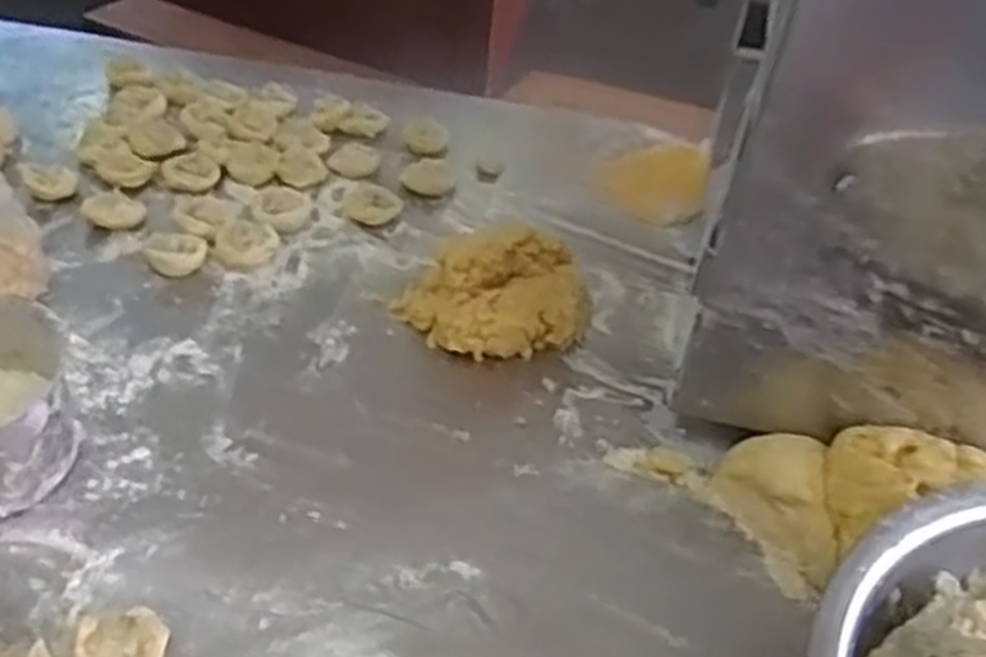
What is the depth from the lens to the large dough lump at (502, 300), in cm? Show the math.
Edges: (390, 304), (590, 304)
Physical size across the view ~ 16.9 cm
Size in pixels = 590 - 390 = 200 px
Focal length ~ 1010 px
Distance from the camera = focal length * physical size / size in pixels = 1010 * 16.9 / 200 = 85.3 cm
